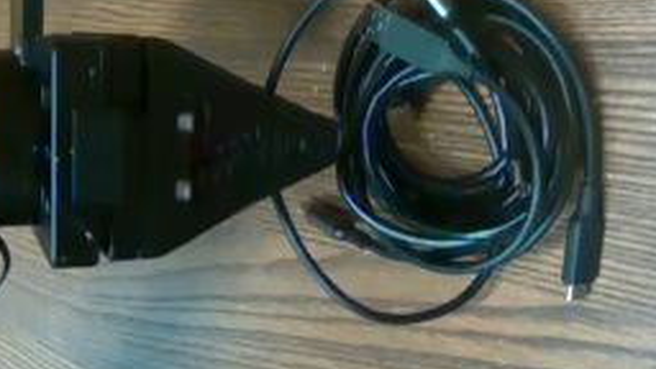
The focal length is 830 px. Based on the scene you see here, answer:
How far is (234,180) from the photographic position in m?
0.274

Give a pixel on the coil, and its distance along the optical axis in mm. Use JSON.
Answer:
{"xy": [398, 144], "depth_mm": 337}

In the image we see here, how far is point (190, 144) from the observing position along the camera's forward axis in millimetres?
261

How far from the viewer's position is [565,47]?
27.8cm

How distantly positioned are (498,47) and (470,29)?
1.2 centimetres

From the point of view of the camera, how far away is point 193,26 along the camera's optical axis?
40.9 centimetres

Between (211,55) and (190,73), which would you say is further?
(211,55)

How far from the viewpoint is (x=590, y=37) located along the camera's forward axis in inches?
11.02

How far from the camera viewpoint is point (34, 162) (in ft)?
0.784

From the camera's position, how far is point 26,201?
0.243 meters

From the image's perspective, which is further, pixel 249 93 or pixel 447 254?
pixel 447 254

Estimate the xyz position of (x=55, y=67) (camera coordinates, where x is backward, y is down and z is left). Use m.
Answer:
(-0.235, -0.034, 0.079)

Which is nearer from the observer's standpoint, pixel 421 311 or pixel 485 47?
pixel 485 47

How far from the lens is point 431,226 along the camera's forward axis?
314 mm

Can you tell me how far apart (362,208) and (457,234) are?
0.042 m

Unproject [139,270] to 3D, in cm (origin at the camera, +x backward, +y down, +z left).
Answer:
(-47.1, 4.9, 10.9)

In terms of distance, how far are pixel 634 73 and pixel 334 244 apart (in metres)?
0.148

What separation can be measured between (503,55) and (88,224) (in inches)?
5.80
